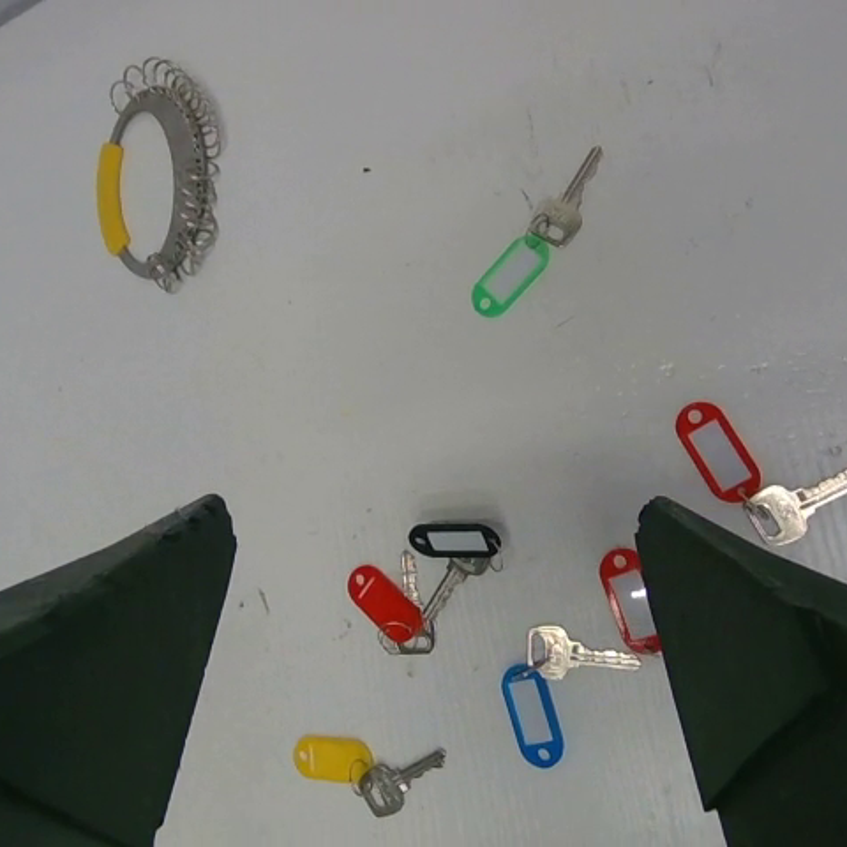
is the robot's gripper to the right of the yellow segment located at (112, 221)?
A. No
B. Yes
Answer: B
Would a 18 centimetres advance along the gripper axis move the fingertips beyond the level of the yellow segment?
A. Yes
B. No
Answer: B
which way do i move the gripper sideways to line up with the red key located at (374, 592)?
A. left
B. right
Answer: A
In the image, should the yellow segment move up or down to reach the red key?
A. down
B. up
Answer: A
